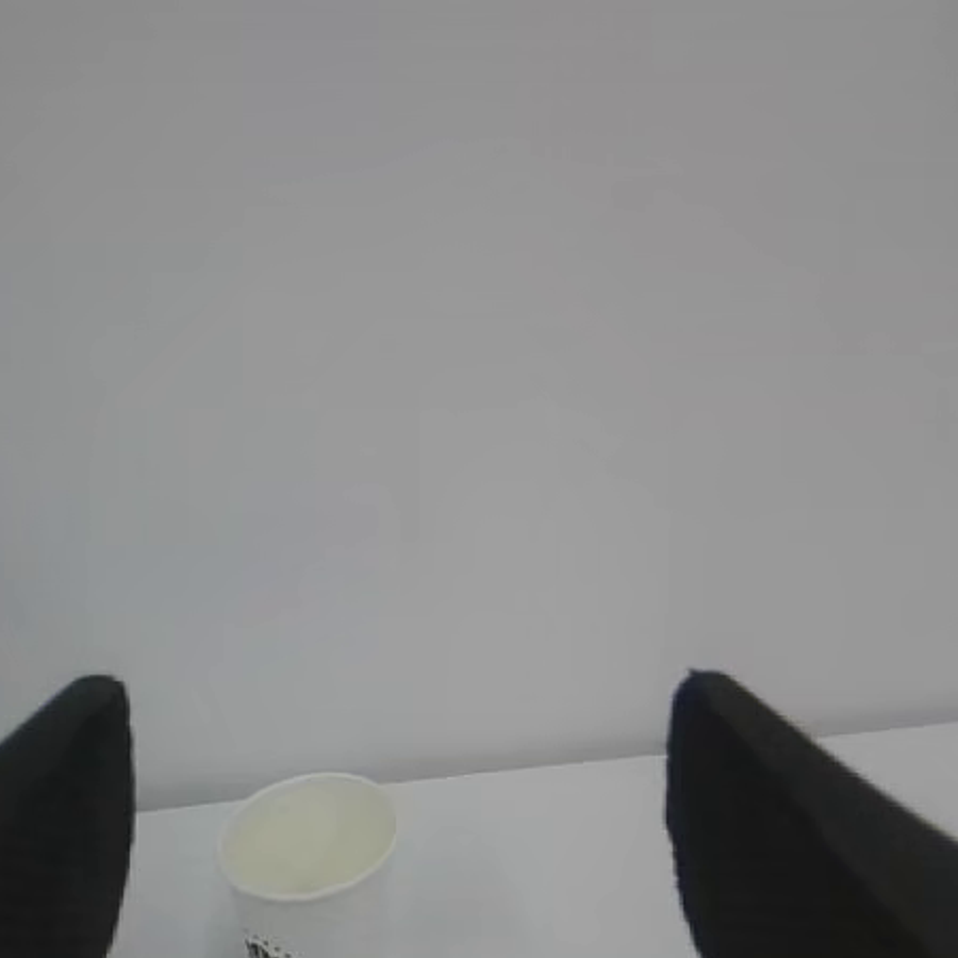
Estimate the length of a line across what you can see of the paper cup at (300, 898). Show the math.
Real size ≈ 6.5 cm
Edge pixels: (235, 898), (382, 898)
Size in the image = 382 - 235 = 147 px
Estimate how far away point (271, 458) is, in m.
0.625
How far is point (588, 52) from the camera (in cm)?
54.3
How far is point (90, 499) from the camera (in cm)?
62.5
